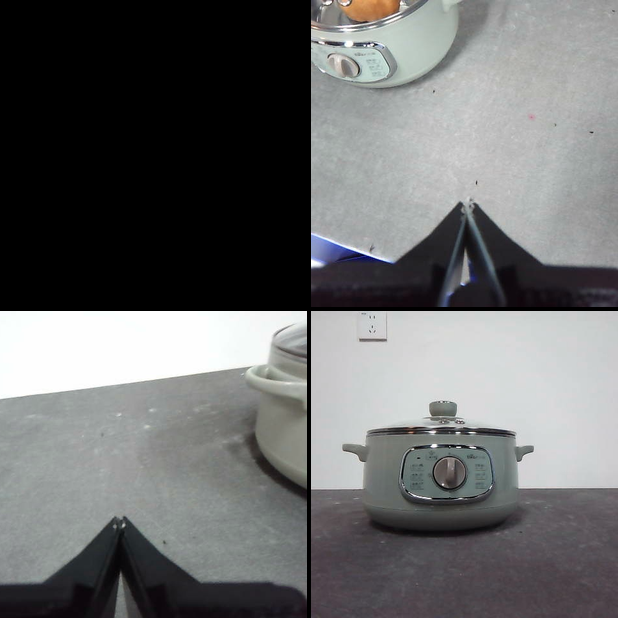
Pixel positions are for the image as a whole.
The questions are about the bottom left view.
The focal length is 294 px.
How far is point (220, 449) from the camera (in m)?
0.405
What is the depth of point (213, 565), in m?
0.249
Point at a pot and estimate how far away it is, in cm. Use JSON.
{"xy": [296, 422], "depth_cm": 27.3}
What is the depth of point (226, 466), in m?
0.368
